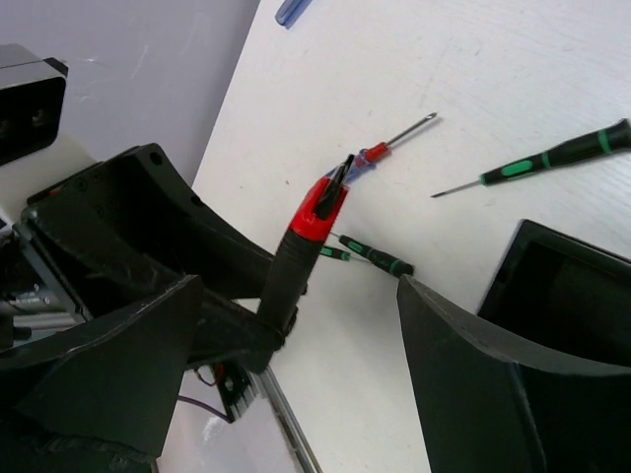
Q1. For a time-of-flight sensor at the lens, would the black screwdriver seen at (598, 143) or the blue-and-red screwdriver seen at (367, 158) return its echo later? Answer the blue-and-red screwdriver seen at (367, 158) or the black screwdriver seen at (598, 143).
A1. The blue-and-red screwdriver

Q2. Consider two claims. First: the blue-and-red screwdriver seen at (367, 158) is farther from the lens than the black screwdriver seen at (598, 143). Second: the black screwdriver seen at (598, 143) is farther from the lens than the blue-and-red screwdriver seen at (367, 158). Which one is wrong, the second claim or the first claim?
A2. The second claim

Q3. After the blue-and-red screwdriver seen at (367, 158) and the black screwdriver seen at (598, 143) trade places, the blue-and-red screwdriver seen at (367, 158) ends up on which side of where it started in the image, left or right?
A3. Right

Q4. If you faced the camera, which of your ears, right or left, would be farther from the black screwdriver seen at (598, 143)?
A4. Right

